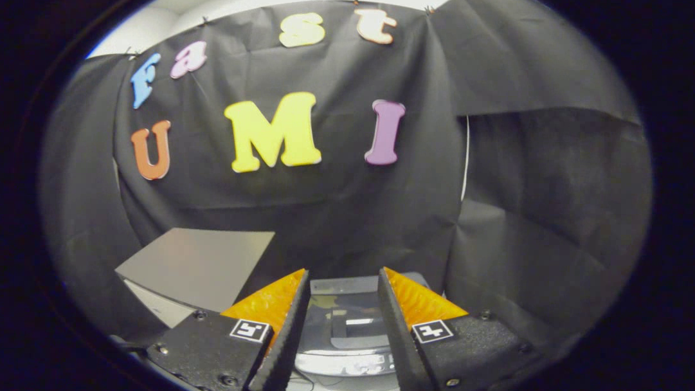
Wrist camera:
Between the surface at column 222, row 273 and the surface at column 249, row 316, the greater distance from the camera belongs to the surface at column 222, row 273.
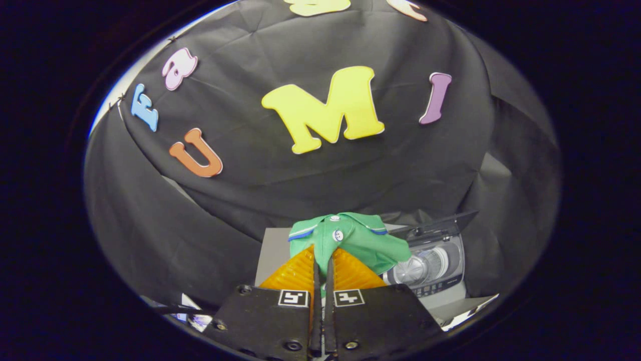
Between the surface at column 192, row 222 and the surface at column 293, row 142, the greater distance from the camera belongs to the surface at column 192, row 222.
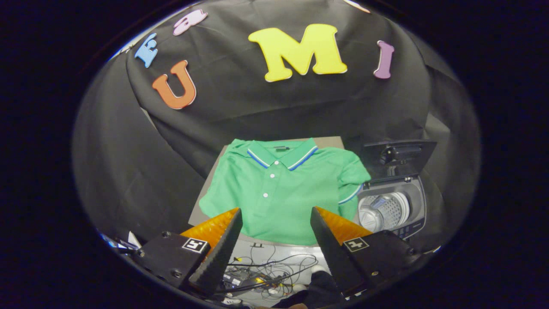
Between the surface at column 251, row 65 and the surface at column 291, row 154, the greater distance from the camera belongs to the surface at column 251, row 65.
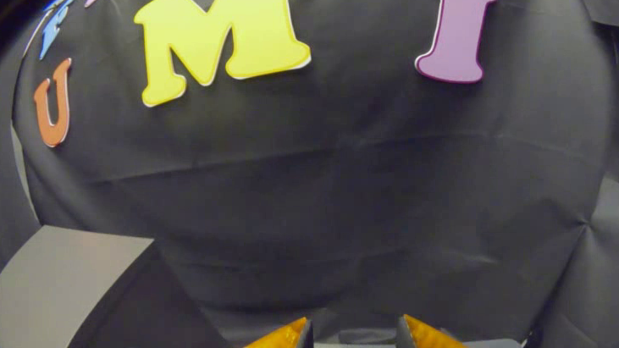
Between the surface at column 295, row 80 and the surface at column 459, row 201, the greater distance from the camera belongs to the surface at column 459, row 201.
